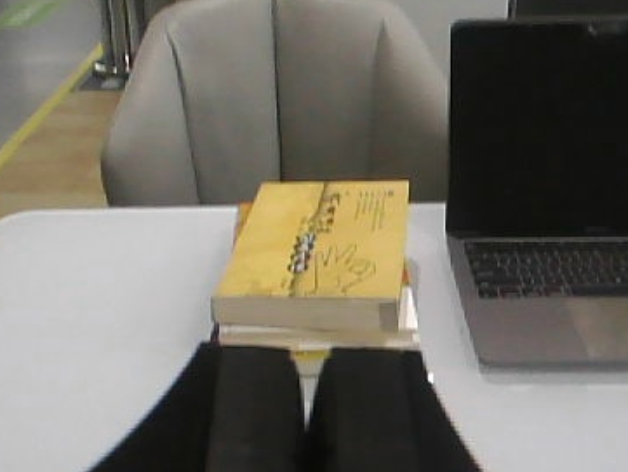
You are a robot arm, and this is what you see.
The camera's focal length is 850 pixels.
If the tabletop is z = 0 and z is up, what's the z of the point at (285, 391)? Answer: It's 33.8 centimeters up.
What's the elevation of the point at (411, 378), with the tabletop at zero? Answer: Its height is 33.9 centimeters.
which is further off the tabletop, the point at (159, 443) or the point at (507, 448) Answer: It's the point at (159, 443).
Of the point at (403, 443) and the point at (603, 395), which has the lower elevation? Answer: It's the point at (603, 395).
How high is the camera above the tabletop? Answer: It's 40.4 centimeters up.
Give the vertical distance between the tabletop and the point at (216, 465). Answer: It's 34.2 centimeters up.
